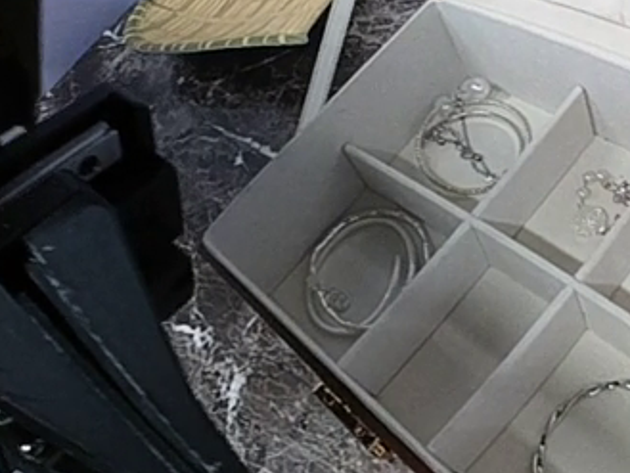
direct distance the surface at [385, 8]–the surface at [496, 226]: 8.3 inches
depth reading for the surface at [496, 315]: 10.7 inches
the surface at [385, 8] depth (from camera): 16.6 inches
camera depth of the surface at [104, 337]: 4.5 inches
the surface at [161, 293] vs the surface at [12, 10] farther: the surface at [161, 293]
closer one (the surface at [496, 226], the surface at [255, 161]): the surface at [496, 226]
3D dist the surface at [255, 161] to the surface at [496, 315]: 7.4 inches
